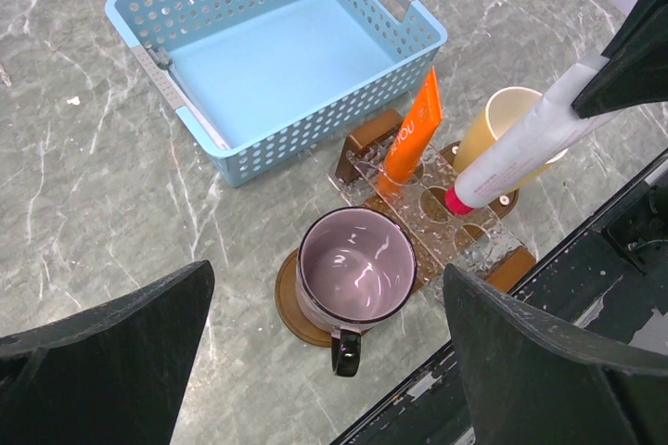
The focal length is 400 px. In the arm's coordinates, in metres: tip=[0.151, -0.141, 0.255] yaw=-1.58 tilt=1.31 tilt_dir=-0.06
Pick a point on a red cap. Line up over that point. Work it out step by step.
Red cap: pixel (457, 208)
Where the gripper would land: (286, 349)
Error right in the image ≈ 0.131 m
Error up in the image ≈ 0.108 m
Image right, in the arm's axes = (cos(yaw), sin(yaw)) = (cos(-1.58), sin(-1.58)) = (-0.009, -1.000)
Image up, in the arm's axes = (-sin(yaw), cos(yaw)) = (1.000, -0.009)
Move = error right × image right + error up × image up = 0.131 × (-0.009, -1.000) + 0.108 × (1.000, -0.009) = (0.107, -0.132) m
New position = tip + move = (0.151, -0.141) + (0.107, -0.132) = (0.258, -0.273) m
Length of the move = √(0.107² + (-0.132)²) = 0.170 m
Lined up already (within 0.02 m)? 0.170 ≥ 0.02, so no
